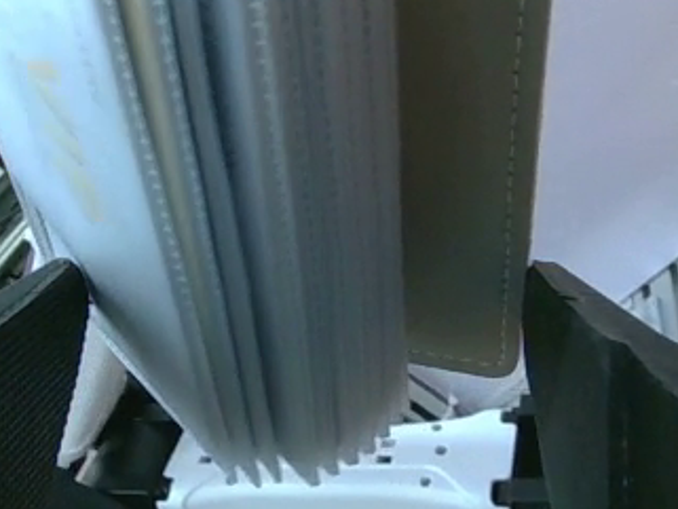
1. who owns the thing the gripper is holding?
can't tell from the photo
2. Along the viewing direction, how far away is point (x=96, y=138)?
11.2 cm.
3. Point (x=630, y=195) — depth?
70.5 cm.
4. Compute the depth of the spot at pixel (x=68, y=87) in camera coordinates.
11.1 cm.
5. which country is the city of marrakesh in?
morocco
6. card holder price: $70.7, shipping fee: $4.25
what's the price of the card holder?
the card holder costs $70.7.
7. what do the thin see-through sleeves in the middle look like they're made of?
they look like they're made of clear, flexible plastic.
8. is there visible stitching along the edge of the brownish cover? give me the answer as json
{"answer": "yes"}
